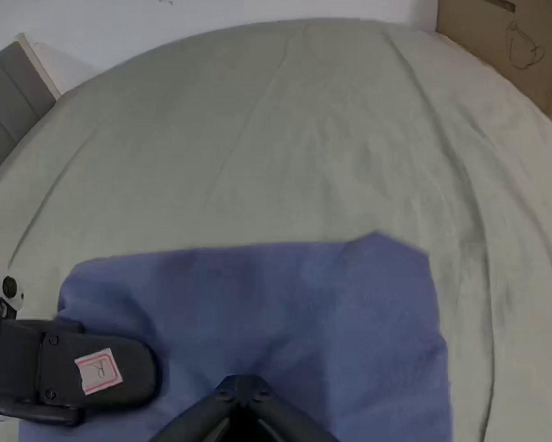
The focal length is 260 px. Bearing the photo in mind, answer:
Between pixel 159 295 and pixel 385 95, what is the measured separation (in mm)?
338

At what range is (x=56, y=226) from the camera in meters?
0.221

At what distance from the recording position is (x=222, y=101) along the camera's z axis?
1.054 feet

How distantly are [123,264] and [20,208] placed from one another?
31.5 cm

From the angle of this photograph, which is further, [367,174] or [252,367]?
[367,174]

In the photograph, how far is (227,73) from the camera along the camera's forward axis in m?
0.394

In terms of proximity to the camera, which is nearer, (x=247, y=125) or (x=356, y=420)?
(x=356, y=420)

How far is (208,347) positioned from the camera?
127 millimetres

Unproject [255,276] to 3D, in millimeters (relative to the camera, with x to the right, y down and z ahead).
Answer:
(-12, 33, 152)

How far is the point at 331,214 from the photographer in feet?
0.616

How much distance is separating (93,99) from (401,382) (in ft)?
2.505

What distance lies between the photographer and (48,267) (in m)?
0.187

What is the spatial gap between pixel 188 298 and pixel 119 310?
0.047m

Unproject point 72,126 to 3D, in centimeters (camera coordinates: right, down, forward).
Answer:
(-41.4, -22.5, 41.7)

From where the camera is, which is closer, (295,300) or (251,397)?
(251,397)

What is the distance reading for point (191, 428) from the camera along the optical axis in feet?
0.186

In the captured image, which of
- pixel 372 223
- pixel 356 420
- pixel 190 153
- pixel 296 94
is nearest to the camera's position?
pixel 356 420

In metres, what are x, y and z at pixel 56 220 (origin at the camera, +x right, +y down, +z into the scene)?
(-0.253, -0.014, 0.229)

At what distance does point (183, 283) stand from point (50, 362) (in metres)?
0.097

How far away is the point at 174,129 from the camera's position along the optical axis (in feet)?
0.962

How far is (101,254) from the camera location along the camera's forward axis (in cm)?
18.6

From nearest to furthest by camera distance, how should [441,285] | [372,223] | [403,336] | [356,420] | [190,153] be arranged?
[356,420]
[403,336]
[441,285]
[372,223]
[190,153]

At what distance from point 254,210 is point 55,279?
19.7cm
